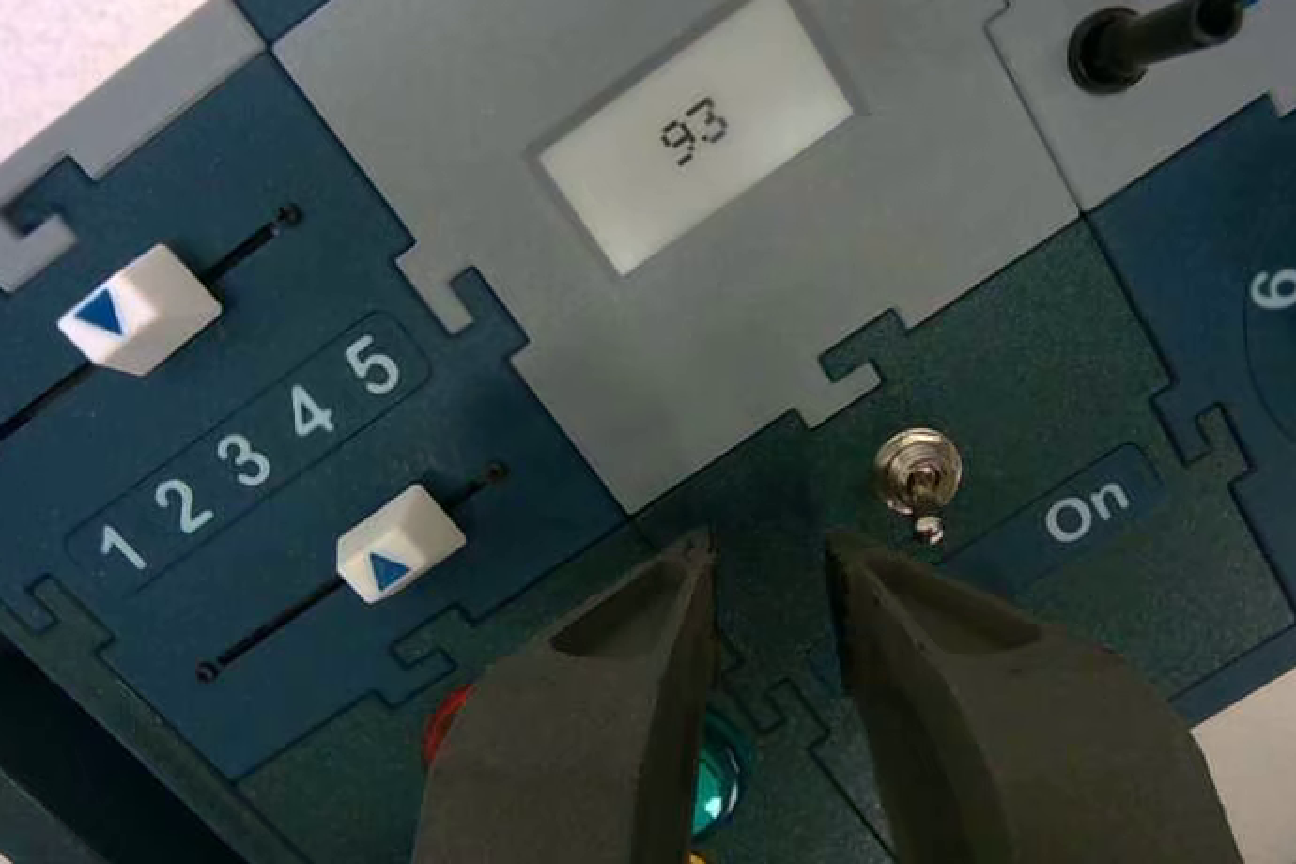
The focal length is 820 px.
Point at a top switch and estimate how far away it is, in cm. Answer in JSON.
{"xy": [143, 314], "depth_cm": 12.1}
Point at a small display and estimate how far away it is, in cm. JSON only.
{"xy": [740, 102], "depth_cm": 13.4}
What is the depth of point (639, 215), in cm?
13.8
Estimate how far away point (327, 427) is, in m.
0.143
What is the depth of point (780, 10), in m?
0.131
